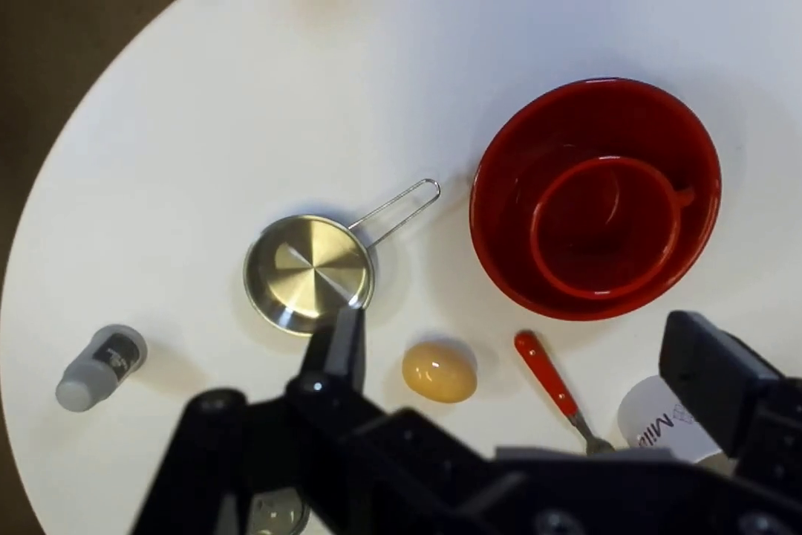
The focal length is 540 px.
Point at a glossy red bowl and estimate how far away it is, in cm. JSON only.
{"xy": [564, 126], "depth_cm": 37.5}
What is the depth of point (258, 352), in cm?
47.5
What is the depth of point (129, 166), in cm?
42.1
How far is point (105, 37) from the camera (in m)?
1.125
